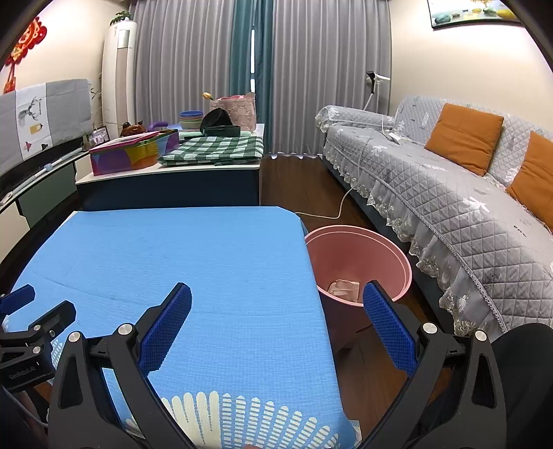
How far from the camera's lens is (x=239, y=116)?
35.06 inches

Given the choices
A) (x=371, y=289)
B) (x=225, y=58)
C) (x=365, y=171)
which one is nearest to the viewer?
(x=371, y=289)

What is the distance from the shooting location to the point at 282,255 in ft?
1.187

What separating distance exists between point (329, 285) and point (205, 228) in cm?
37.8

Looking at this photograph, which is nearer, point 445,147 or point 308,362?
point 308,362

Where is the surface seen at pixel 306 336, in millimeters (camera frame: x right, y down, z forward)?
(37, 134, 233)

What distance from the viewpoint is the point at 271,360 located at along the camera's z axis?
0.675 feet

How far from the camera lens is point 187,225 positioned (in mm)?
435

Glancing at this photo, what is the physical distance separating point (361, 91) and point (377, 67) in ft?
1.337

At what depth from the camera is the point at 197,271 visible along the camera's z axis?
320 mm

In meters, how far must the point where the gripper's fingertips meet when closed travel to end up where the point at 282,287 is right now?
0.180

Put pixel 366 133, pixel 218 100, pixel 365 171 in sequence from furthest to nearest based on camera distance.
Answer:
pixel 366 133 > pixel 365 171 > pixel 218 100

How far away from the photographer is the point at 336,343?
0.440m

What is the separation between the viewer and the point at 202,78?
1733 mm

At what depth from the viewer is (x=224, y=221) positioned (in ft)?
1.472

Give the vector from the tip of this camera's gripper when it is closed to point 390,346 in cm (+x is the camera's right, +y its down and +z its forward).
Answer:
(4.9, 1.7, -5.6)

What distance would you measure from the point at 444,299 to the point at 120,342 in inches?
25.51

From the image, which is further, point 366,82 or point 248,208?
point 366,82

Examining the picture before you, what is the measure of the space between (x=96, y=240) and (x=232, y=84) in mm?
2064

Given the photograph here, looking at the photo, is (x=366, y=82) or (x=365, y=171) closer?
(x=365, y=171)

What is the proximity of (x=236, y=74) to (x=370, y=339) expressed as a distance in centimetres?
235.4

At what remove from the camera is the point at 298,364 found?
0.202 m

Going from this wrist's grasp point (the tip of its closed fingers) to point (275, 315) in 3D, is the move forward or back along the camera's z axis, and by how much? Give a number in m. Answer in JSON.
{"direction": "forward", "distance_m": 0.131}

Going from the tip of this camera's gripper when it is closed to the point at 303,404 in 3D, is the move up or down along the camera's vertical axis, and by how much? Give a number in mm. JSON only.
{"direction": "down", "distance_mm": 146}

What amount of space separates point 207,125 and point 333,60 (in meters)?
1.856

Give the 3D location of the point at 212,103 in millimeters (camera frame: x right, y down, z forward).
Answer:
(-309, -598, 867)

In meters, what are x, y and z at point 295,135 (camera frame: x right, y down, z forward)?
(0.211, -0.994, 2.166)
